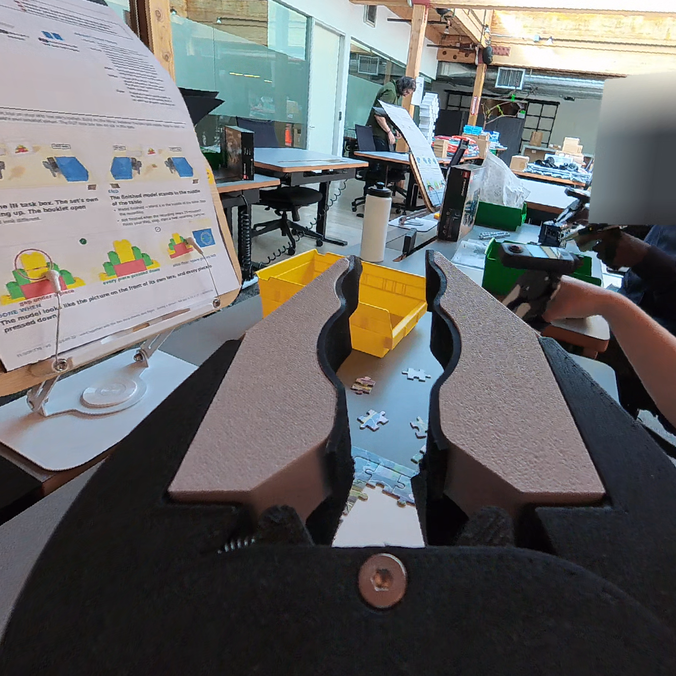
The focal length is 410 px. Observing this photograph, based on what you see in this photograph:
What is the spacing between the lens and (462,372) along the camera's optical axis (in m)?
0.08

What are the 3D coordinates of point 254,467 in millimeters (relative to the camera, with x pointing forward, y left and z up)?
(73, 12, -21)

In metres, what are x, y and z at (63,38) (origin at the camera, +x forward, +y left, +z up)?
(0.469, 0.295, 0.333)

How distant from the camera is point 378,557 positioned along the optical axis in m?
0.06

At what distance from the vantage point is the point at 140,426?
83 mm

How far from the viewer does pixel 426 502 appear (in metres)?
0.46

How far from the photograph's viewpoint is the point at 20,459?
53.1 centimetres

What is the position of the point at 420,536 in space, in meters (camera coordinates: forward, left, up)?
(0.447, -0.094, -0.205)

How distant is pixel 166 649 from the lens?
52 mm

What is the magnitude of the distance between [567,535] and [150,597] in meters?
0.06

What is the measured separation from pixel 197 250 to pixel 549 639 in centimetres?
58.3

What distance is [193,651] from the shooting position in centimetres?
5.1

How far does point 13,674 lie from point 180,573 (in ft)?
0.06

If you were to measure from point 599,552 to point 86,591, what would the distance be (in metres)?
0.07

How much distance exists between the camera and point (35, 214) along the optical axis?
43.4cm

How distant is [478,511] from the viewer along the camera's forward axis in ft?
0.22
